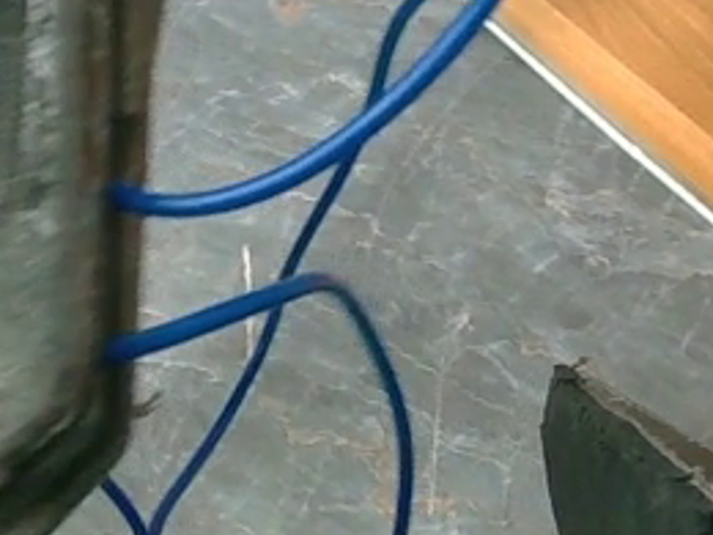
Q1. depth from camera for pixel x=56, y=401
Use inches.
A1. 2.7 inches

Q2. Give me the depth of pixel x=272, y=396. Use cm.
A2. 43.1 centimetres

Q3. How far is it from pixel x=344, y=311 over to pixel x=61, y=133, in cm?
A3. 37.1 centimetres

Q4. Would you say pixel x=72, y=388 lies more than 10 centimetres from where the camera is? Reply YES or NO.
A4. NO

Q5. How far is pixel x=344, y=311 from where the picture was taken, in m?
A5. 0.444 metres

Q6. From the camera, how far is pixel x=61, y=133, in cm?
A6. 7.5 centimetres

